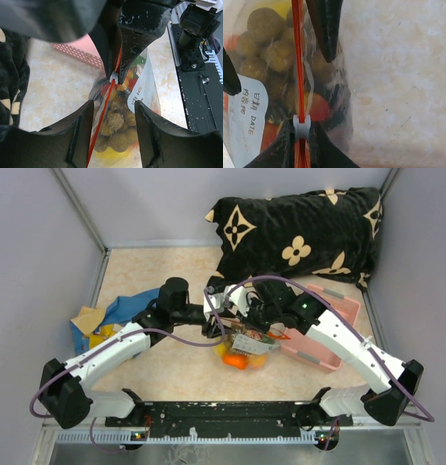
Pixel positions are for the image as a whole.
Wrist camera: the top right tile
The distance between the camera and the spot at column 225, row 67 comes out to 5 in.
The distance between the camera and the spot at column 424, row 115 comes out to 16 in.
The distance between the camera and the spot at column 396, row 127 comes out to 16 in.
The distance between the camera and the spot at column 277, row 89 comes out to 6 in.
